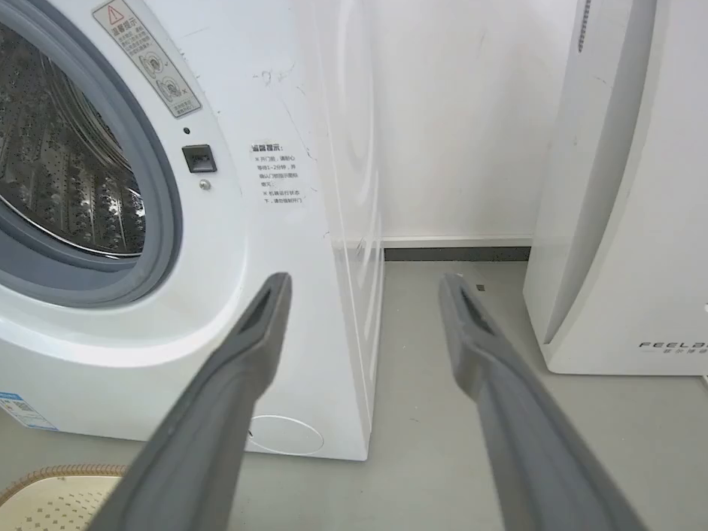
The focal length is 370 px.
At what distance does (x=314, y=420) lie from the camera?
19.09 inches

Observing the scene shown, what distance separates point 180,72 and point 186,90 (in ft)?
0.040

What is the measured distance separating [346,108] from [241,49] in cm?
17.3

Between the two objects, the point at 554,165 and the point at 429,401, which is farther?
the point at 429,401

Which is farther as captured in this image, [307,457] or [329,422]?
[307,457]

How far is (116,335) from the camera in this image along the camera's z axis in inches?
18.05

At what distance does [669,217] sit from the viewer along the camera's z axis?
412 mm

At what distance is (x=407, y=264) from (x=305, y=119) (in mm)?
711

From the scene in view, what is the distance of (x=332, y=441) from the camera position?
51.7cm

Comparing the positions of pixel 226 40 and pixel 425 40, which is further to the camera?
pixel 425 40

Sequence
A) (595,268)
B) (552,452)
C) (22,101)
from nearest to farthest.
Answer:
1. (552,452)
2. (595,268)
3. (22,101)

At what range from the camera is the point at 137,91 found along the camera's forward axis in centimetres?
26.9

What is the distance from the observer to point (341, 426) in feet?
1.598

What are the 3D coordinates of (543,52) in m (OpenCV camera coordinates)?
(0.332, -0.374, 0.631)

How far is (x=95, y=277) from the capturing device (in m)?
0.449

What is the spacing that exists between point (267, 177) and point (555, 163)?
47.8 centimetres

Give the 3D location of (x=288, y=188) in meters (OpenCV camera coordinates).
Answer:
(-0.049, -0.058, 0.278)

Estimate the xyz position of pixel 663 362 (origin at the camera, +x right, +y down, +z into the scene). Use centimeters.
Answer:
(50.2, 15.8, 58.0)

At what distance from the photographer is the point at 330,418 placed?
1.567 feet

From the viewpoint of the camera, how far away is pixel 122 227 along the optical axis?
0.659 meters

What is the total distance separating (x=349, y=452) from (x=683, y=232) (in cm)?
51.5

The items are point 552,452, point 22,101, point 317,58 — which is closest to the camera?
point 552,452

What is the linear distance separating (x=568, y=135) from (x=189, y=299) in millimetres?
537
